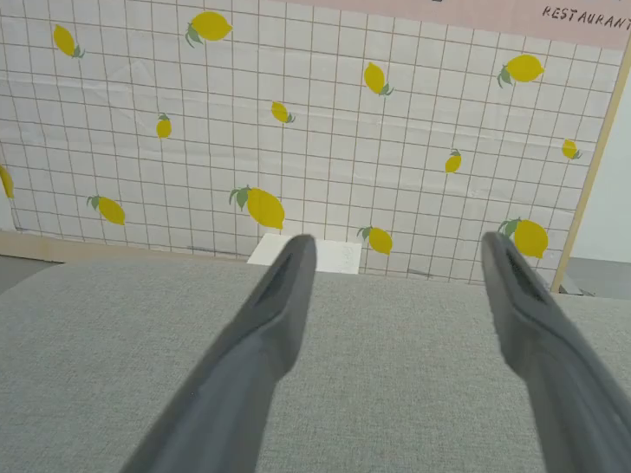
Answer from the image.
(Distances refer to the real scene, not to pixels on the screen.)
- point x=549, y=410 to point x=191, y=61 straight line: 89.4 centimetres
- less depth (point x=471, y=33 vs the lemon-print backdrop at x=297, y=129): Point x=471, y=33
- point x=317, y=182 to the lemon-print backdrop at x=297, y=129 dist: 11.8 centimetres
